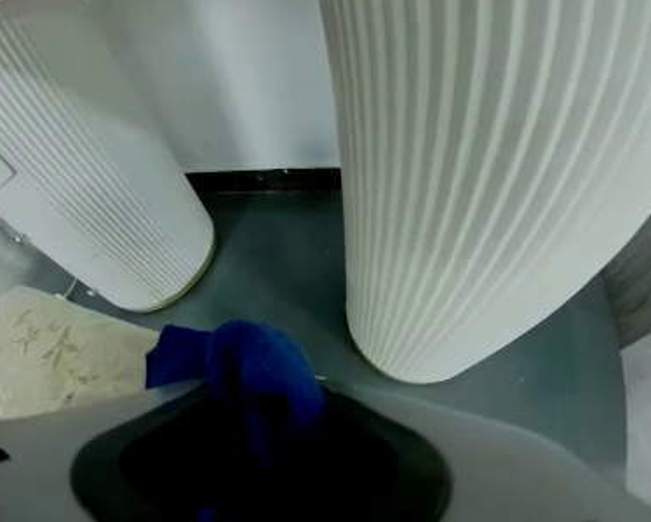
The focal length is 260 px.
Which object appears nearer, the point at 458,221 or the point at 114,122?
the point at 458,221

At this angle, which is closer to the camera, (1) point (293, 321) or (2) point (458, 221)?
(2) point (458, 221)

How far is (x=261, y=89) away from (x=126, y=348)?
0.643 metres

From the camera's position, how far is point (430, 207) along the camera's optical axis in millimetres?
191

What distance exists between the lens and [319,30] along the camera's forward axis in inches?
17.03

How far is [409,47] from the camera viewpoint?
0.117 metres

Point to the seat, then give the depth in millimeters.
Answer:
[42,355], 112 millimeters

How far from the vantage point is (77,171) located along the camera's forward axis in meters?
0.294

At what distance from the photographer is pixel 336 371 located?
531mm

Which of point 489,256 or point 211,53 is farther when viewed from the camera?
point 211,53

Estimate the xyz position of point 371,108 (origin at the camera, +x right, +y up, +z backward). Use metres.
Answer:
(0.036, 0.105, -0.171)

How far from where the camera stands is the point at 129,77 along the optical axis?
1.640 feet

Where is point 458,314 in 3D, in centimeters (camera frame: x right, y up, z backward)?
(13.4, -5.3, -25.9)

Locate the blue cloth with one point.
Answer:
(234, 383)

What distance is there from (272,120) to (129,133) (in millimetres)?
368

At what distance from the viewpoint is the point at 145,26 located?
39.3 centimetres

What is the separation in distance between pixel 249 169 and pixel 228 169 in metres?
0.077

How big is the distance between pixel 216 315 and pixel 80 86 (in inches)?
22.42

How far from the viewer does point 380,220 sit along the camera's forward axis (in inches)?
9.66
